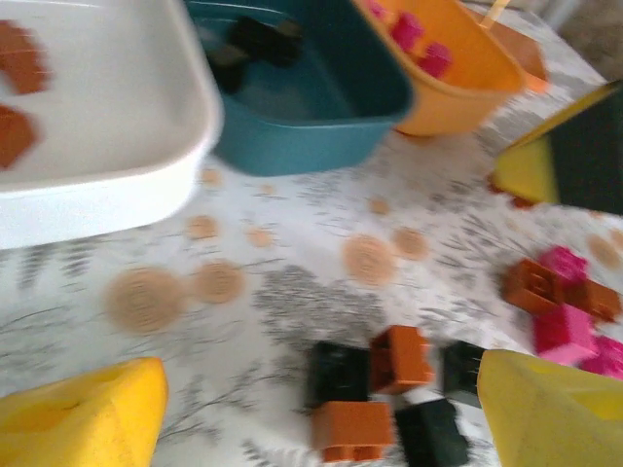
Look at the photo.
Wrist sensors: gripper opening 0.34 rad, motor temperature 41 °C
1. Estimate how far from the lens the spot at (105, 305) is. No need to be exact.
8 in
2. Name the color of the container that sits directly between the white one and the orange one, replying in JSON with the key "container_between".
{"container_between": "teal"}
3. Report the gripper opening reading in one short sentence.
The gripper opening reads 0.34 rad.
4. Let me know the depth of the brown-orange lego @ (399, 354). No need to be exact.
8 in
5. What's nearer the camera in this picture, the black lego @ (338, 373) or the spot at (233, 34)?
the black lego @ (338, 373)
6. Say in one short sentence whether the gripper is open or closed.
The gripper is open.
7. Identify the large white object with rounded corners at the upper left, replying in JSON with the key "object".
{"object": "plastic tub"}
